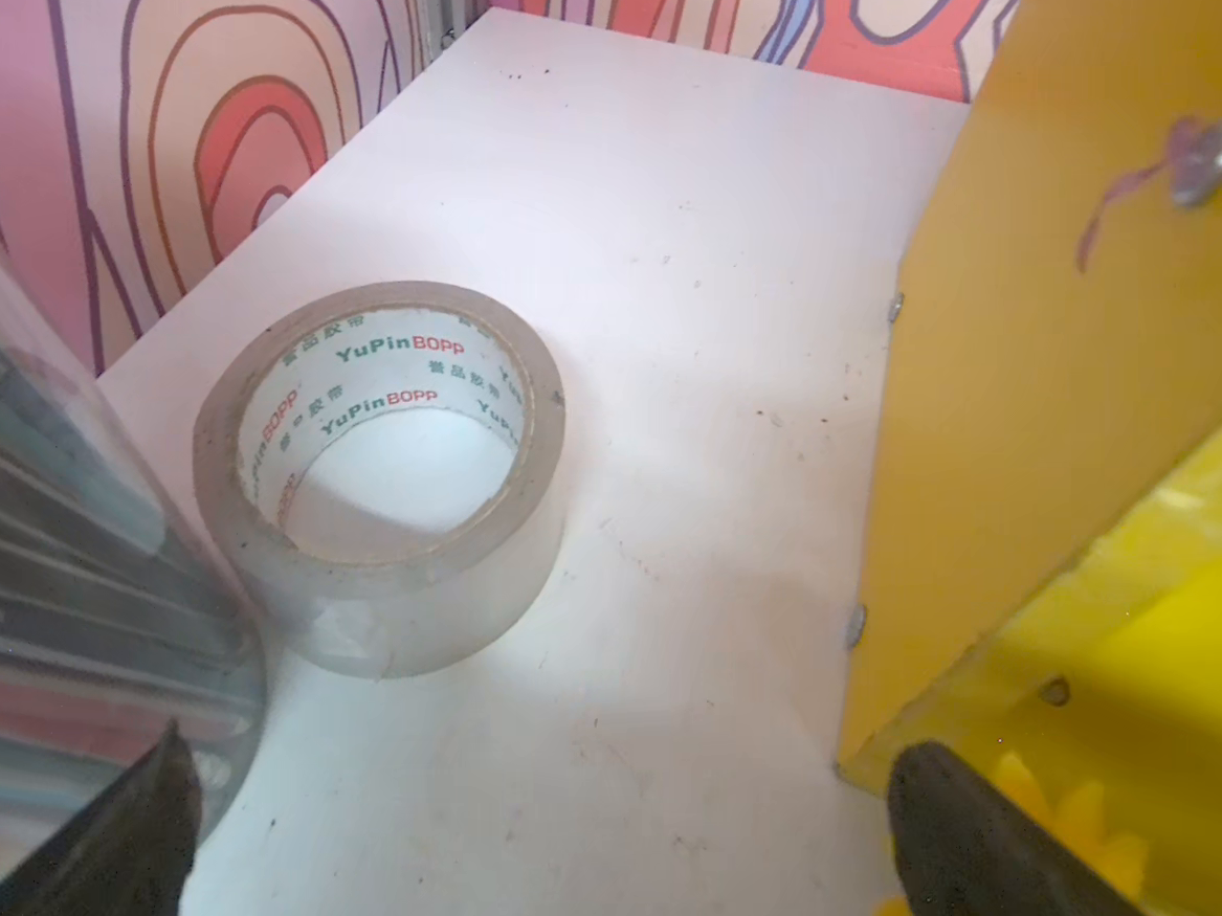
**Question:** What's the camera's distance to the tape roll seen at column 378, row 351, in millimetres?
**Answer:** 222 mm

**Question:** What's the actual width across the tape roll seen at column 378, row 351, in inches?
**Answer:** 3.5 in

